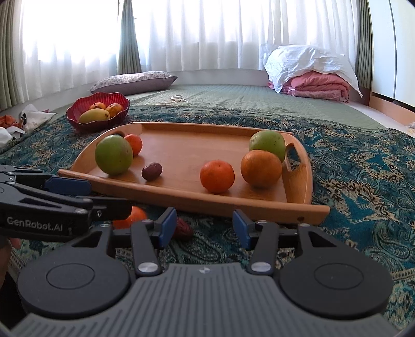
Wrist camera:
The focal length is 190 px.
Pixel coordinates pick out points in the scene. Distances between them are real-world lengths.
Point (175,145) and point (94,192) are 179 mm apart.
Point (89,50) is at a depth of 1180 mm.
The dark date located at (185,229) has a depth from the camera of 174 mm.
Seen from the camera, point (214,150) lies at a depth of 343 mm.
